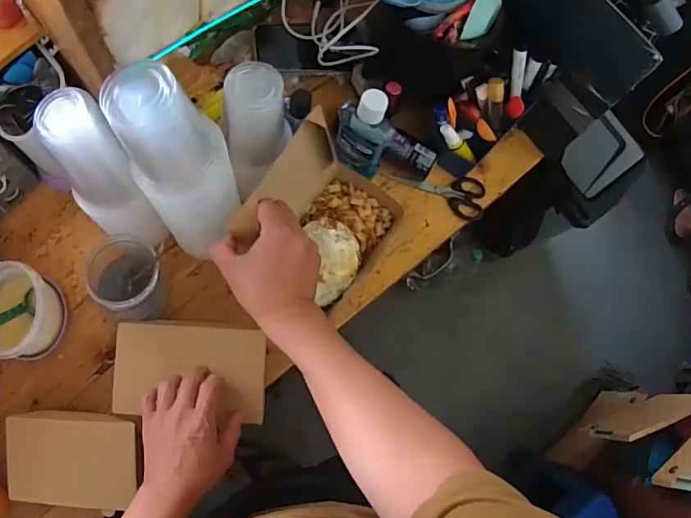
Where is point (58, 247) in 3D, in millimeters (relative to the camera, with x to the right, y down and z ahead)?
(-392, -28, 620)

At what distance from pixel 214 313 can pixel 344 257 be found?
179 mm

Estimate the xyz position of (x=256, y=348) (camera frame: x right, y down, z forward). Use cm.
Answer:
(-10.4, 10.4, 57.9)

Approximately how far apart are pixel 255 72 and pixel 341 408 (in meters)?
0.324

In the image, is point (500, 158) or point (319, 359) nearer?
point (319, 359)

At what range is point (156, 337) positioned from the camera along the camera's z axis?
22.06 inches

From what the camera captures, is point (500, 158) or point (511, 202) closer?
point (500, 158)

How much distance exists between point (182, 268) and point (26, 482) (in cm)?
35.2

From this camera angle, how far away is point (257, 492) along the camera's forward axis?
57.8 cm

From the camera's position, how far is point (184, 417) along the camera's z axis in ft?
1.563

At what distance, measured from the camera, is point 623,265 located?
5.550ft

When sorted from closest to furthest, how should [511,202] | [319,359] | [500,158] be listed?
[319,359]
[500,158]
[511,202]

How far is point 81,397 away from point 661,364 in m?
1.863

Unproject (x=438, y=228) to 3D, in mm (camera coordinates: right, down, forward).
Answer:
(131, -45, 710)

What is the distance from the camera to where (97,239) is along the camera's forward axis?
2.074 ft

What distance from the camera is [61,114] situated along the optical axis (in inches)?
14.28

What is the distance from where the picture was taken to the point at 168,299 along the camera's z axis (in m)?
0.619

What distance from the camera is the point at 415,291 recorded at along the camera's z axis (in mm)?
1427

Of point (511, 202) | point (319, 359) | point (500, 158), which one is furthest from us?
point (511, 202)

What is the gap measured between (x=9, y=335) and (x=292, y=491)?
0.419 metres

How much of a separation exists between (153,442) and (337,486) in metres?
0.235

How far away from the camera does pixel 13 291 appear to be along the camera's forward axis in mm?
559
